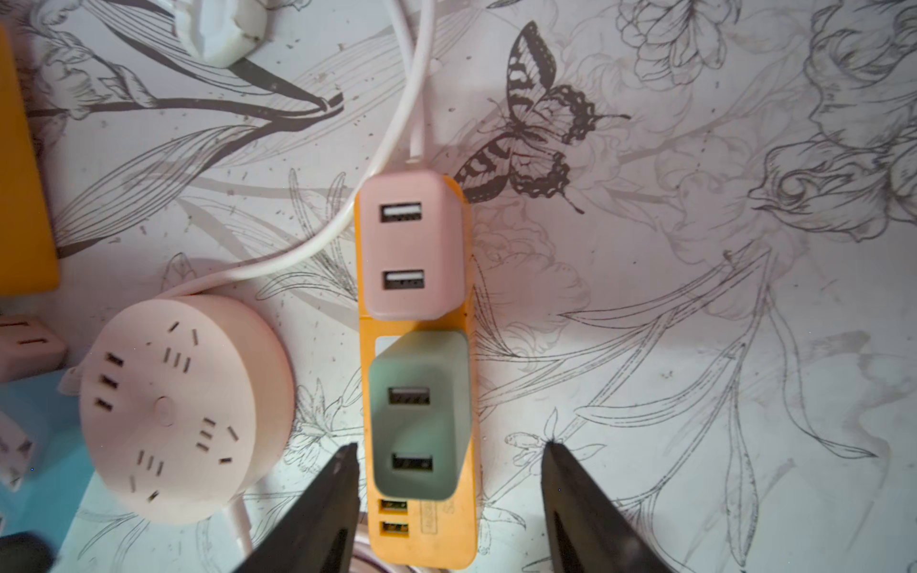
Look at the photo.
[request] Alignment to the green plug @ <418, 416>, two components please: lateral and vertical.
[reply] Left by 0.4 inches and up by 0.5 inches
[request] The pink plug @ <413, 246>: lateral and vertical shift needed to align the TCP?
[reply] Left by 0.4 inches and up by 2.2 inches
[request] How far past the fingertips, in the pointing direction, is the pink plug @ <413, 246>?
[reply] ~0.9 inches
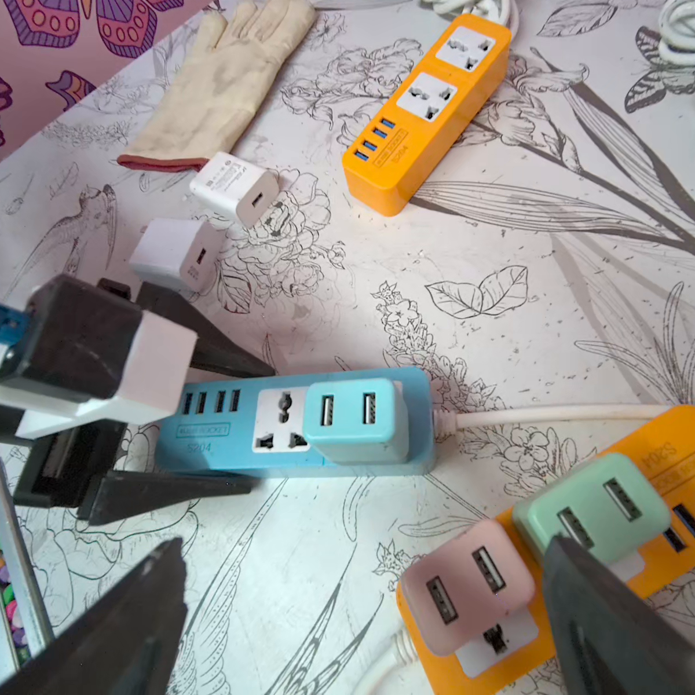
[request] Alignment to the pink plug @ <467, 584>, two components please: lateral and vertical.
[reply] Right by 1.3 inches and down by 1.4 inches
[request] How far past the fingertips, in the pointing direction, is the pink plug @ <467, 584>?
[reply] ~0.8 inches
